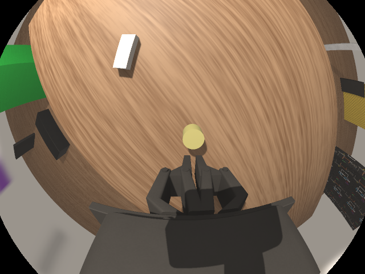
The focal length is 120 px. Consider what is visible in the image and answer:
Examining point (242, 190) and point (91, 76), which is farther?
point (91, 76)

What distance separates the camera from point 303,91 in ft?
0.51

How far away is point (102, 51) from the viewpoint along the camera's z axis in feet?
0.45

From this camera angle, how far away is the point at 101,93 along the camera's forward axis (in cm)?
16.6

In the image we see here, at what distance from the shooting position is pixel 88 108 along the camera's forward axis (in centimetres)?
17.5

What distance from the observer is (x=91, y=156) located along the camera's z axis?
213 millimetres

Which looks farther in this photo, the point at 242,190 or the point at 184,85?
the point at 184,85

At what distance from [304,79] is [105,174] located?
0.48 meters

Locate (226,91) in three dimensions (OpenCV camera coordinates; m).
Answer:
(0.065, -0.067, 0.166)

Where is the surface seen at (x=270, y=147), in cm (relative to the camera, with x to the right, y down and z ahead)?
(17.2, 2.0, 20.1)

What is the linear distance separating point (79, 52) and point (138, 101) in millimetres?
167

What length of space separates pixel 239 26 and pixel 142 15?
0.15m

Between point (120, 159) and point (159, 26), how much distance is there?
0.24 metres

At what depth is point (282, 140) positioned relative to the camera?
7.68 inches

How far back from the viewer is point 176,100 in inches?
6.81

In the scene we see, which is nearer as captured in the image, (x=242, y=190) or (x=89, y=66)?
(x=242, y=190)

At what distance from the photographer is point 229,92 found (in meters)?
0.17

